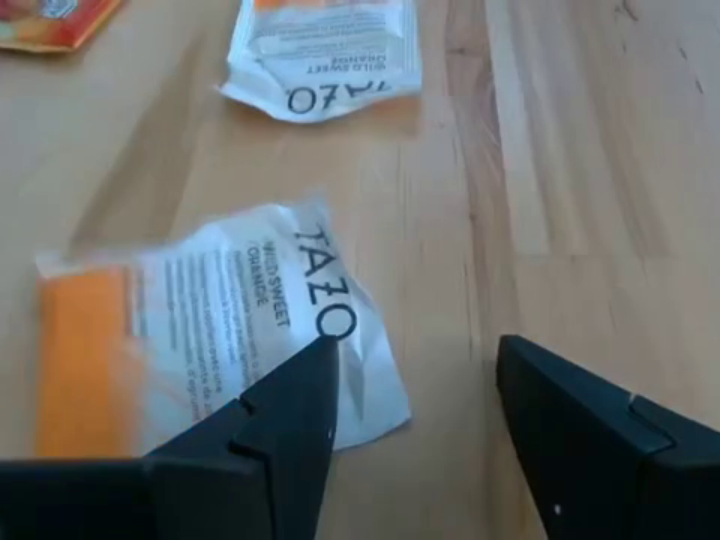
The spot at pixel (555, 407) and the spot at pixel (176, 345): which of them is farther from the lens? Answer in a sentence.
Between the spot at pixel (555, 407) and the spot at pixel (176, 345), the object deeper in the scene is the spot at pixel (176, 345).

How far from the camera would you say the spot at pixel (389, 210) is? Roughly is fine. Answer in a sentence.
From the look of it, the spot at pixel (389, 210) is 13 centimetres from the camera.

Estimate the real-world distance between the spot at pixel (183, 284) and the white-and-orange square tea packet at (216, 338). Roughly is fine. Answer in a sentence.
distance from the spot at pixel (183, 284) to the white-and-orange square tea packet at (216, 338) is roughly 2 centimetres

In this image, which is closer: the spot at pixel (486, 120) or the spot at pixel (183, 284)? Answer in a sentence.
Of the spot at pixel (486, 120) and the spot at pixel (183, 284), nearest the camera position is the spot at pixel (183, 284).

